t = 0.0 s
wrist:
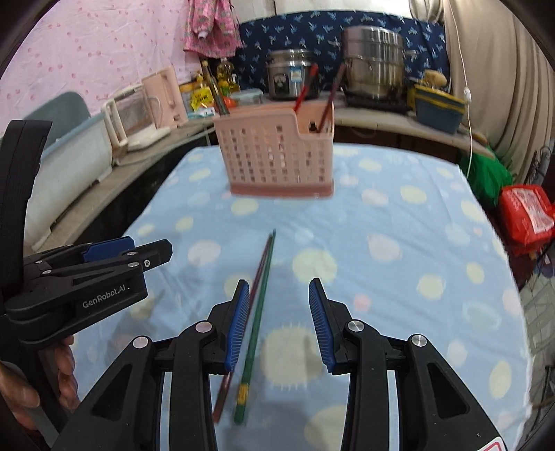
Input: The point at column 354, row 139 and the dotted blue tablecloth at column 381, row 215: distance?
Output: ~52.5 cm
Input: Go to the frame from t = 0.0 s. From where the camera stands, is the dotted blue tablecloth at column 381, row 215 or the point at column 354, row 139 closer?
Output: the dotted blue tablecloth at column 381, row 215
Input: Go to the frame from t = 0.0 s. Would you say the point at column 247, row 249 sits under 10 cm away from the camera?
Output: no
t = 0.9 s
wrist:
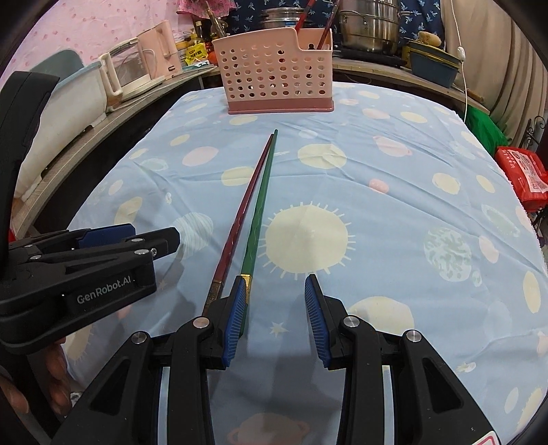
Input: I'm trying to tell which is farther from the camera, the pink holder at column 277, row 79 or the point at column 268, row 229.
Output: the pink holder at column 277, row 79
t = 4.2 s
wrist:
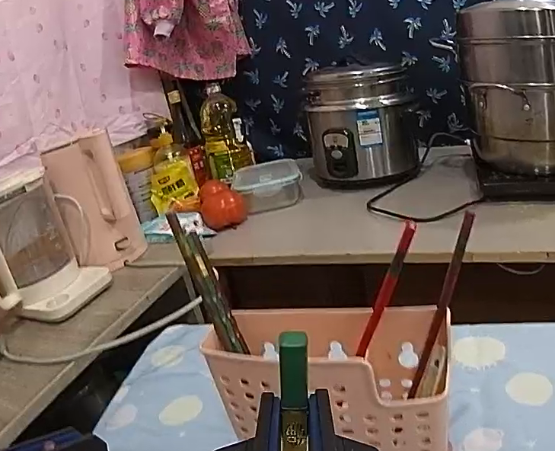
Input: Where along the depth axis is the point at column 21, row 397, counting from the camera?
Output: ~48.4 cm
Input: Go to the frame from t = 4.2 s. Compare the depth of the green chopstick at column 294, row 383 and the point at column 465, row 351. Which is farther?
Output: the point at column 465, row 351
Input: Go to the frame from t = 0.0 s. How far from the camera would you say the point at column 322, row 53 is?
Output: ~84.6 cm
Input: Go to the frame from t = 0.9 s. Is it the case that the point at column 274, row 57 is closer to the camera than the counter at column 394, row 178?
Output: no
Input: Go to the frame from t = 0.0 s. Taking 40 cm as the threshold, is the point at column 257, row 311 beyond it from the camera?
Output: no
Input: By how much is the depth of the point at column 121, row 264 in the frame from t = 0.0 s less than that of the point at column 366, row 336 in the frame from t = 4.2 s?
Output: 24.9 cm
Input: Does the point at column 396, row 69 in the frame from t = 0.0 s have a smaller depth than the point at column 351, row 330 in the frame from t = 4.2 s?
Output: no
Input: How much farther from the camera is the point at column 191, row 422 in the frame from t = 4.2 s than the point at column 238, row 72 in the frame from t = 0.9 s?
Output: 20.9 cm
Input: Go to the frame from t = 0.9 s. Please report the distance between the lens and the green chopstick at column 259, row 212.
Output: ~17.5 cm
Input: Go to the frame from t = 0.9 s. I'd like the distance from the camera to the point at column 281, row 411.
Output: ~8.5 cm
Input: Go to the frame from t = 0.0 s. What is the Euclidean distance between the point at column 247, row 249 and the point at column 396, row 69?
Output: ~86.8 cm
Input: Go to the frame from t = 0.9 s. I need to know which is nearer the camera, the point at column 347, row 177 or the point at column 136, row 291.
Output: the point at column 136, row 291
